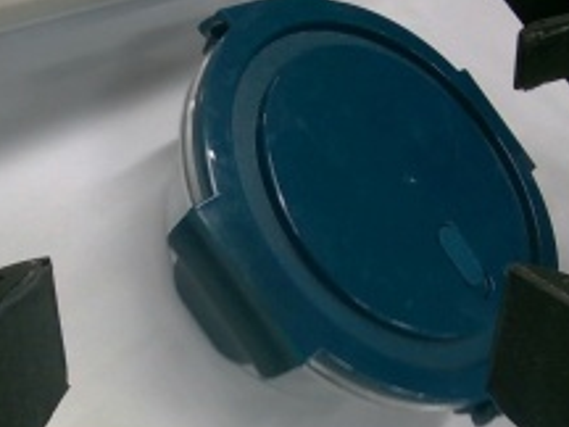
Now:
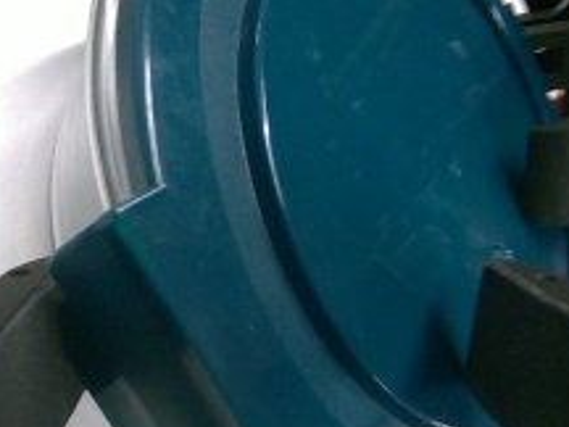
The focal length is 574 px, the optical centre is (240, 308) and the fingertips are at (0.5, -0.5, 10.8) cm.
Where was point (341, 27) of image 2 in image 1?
[317, 109]
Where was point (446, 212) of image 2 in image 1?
[401, 204]
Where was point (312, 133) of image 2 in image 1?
[298, 164]
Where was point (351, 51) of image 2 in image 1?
[326, 119]
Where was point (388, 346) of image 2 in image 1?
[359, 279]
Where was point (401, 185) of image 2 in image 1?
[364, 190]
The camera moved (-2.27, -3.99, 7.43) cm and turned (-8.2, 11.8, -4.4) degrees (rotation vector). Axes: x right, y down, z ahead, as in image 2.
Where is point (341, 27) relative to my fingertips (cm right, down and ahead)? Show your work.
In image 1: (317, 109)
Lens distortion: small
Corrected for the turn = (317, 109) rotated by (8.2, -11.8, 4.4) degrees = (218, 16)
Parallax in x = 218 - 341 = -123 px
Pixels from centre = 218 - 240 = -22 px
Depth = (focal length × move right - pixels from centre × move ahead) / parallax = (574 × (-2.27) - (-22) × 7.43) / (-123) = (-1302.98 - (-163.46)) / (-123) = -1139.52 / (-123) = 9.3 cm
Right of the camera = (x - centre x) × depth / focal length = (341 - 240) × 9.3 / 574 = 1.6 cm
Down from the camera = (y - centre y) × depth / focal length = (27 - 308) × 9.3 / 574 = -4.6 cm
Offset = (right, down, depth) - fingertips = (1.6, -4.6, 9.3) - (0.5, -0.5, 10.8) = (1.1, -4.1, -1.5) cm
Is that point where the fingertips would close? no
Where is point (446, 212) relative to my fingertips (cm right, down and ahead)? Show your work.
In image 1: (401, 204)
Lens distortion: small
Corrected for the turn = (401, 204) rotated by (8.2, -11.8, 4.4) degrees = (293, 130)
Parallax in x = 293 - 446 = -153 px
Pixels from centre = 293 - 240 = 53 px
Depth = (focal length × move right - pixels from centre × move ahead) / parallax = (574 × (-2.27) - 53 × 7.43) / (-153) = (-1302.98 - 393.79) / (-153) = -1696.77 / (-153) = 11.1 cm
Right of the camera = (x - centre x) × depth / focal length = (446 - 240) × 11.1 / 574 = 4.0 cm
Down from the camera = (y - centre y) × depth / focal length = (212 - 308) × 11.1 / 574 = -1.9 cm
Offset = (right, down, depth) - fingertips = (4.0, -1.9, 11.1) - (0.5, -0.5, 10.8) = (3.5, -1.4, 0.3) cm
Is that point where the fingertips would close? maybe
